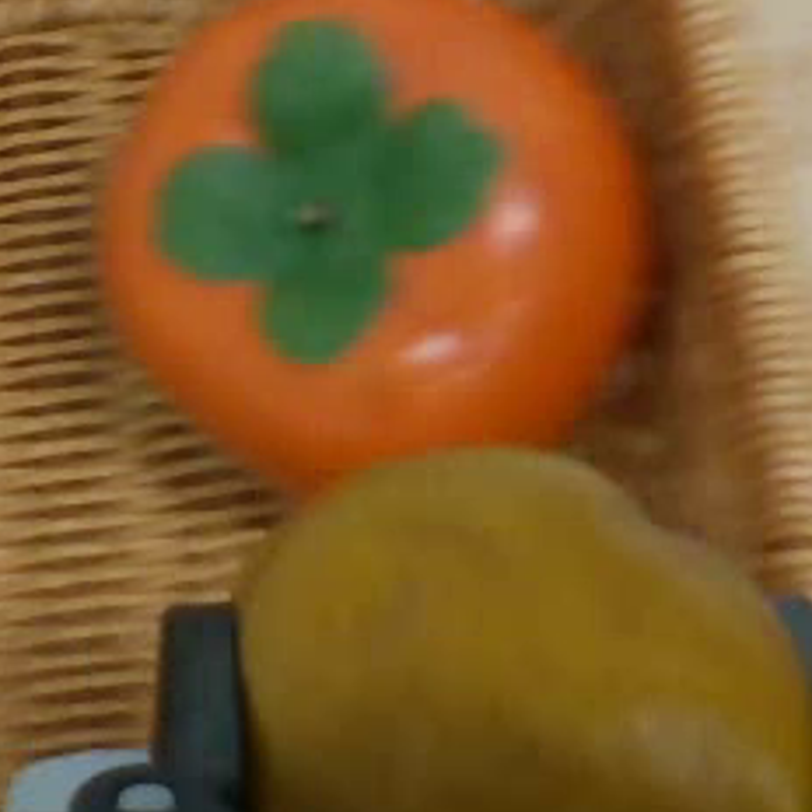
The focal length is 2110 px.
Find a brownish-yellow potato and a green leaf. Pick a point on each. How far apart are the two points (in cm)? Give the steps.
Brownish-yellow potato: at (533, 712), depth ≈ 15.8 cm
Green leaf: at (323, 82), depth ≈ 32.5 cm
Difference in the image plane ≈ 7.7 cm
Depth difference = 32.5 - 15.8 = 16.7 cm
Straight-line distance = sqrt(difference in the image plane^2 + depth difference^2) = sqrt(7.7^2 + 16.7^2) = 18.4 cm
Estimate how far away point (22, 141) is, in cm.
41.7
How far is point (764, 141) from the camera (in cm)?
30.9
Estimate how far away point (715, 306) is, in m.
0.32
